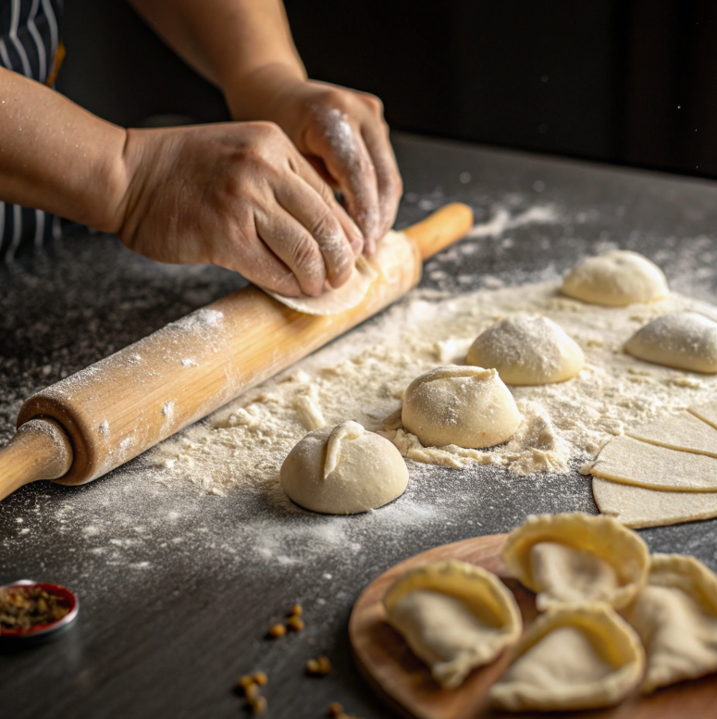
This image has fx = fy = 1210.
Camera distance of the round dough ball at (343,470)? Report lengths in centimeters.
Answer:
63.2 cm.
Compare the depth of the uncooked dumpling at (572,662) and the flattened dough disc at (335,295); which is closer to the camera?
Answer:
The uncooked dumpling.
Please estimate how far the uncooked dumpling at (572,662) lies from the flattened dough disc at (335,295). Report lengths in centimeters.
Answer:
33.4 cm.
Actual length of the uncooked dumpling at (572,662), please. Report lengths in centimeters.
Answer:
6.8 cm.
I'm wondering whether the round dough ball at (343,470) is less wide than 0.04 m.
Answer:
No.
